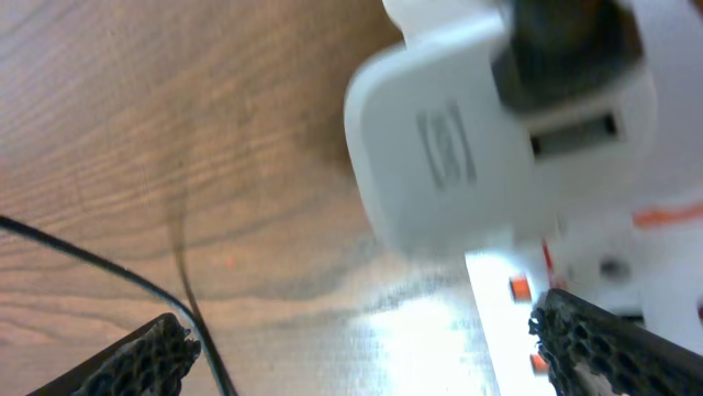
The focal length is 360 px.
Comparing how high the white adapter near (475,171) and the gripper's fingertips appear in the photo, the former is higher.
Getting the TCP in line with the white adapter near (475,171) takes 1 inch to the right and 2 inches up.
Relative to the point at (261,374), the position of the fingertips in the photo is higher.
